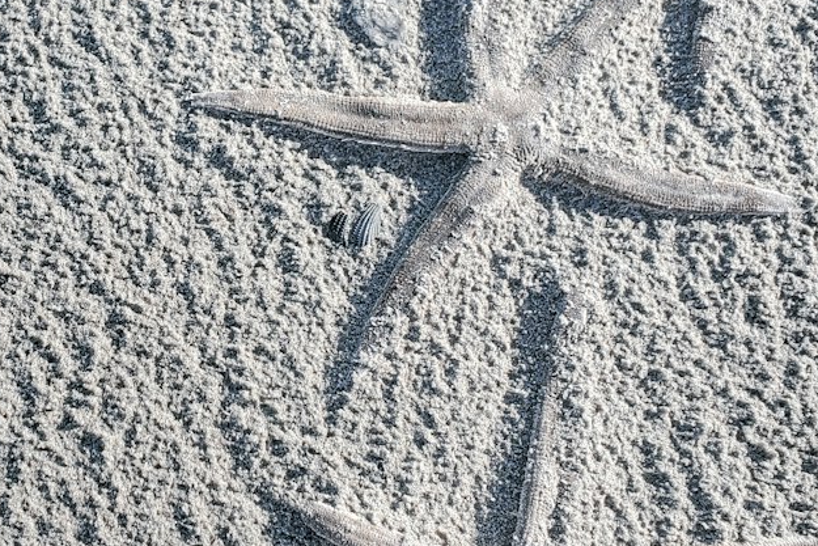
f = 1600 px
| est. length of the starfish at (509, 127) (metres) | 0.145 |
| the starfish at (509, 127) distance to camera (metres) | 0.389 |
